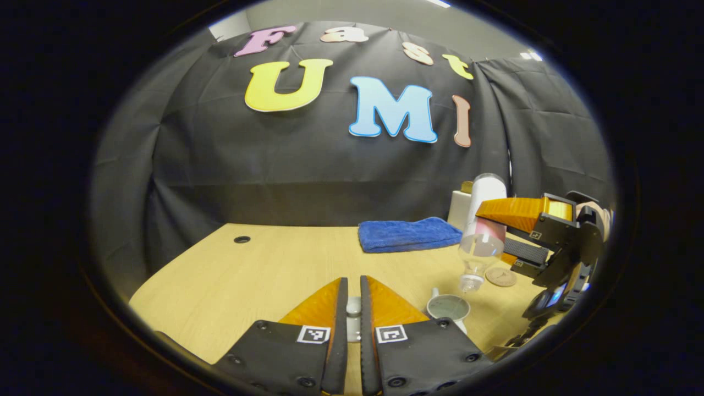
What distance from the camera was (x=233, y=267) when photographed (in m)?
0.334

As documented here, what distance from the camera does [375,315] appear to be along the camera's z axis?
81mm

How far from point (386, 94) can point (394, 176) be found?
16.38 inches

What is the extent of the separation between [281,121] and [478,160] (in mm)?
956

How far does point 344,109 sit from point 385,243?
22.80 inches

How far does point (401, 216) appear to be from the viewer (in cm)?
70.6

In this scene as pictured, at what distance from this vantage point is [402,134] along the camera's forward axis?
0.650 metres

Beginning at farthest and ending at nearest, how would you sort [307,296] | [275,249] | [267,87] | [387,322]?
[267,87] → [275,249] → [307,296] → [387,322]

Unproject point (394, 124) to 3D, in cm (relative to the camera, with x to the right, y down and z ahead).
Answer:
(18.2, -37.0, 63.5)

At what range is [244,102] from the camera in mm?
505

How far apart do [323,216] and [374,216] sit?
0.652 ft

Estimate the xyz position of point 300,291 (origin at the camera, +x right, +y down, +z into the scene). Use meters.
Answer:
(-0.096, 0.193, 0.294)

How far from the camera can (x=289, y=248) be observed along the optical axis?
1.572 ft

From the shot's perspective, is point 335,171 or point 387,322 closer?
point 387,322

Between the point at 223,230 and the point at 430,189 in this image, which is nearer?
the point at 223,230

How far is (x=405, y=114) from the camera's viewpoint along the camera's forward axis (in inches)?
24.97

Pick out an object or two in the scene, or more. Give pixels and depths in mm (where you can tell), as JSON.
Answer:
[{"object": "round coaster", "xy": [500, 276]}, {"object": "blue towel", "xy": [408, 233], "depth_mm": 549}, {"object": "open teapot", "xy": [448, 308], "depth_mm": 181}, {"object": "water bottle", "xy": [480, 236]}, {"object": "teapot lid", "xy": [353, 306], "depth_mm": 92}, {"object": "bench", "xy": [231, 286], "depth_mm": 263}]

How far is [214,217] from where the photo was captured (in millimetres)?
605
